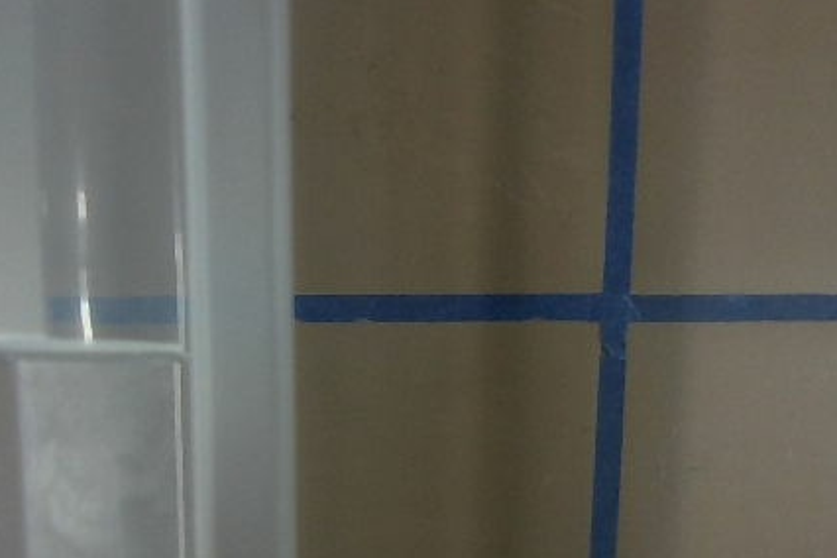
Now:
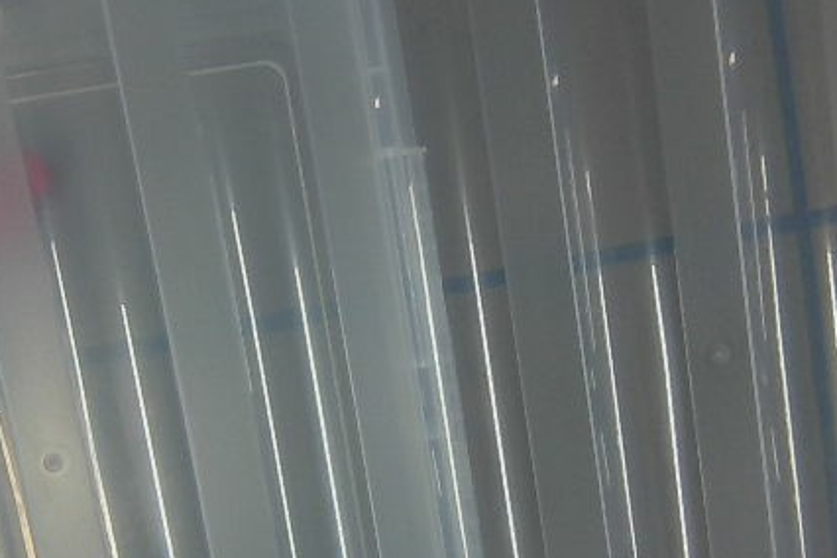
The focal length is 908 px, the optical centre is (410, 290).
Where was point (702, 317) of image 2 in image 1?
[435, 428]
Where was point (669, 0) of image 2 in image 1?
out of view
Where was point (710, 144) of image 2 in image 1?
[490, 162]
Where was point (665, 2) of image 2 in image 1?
out of view
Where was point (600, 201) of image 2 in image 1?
[301, 220]
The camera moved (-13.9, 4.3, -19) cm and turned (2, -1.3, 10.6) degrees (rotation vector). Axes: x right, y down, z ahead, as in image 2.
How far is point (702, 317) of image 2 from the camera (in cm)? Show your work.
Same point in image 1: (435, 428)
Lens distortion: small
Corrected for the turn = (435, 428) rotated by (-2, 1.3, -10.6) degrees = (484, 452)
Parallax in x = 484 - 702 = -218 px
Pixels from centre = 484 - 410 = 74 px
Depth = (focal length * move right - pixels from centre * move ahead) / parallax = (908 * (-13.9) - 74 * (-19)) / (-218) = (-12621.2 - (-1406)) / (-218) = -11215.2 / (-218) = 51.4 cm
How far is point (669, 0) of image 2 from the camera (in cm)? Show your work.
Same point in image 1: out of view, so can't triangulate
Estimated depth: about 49.5 cm
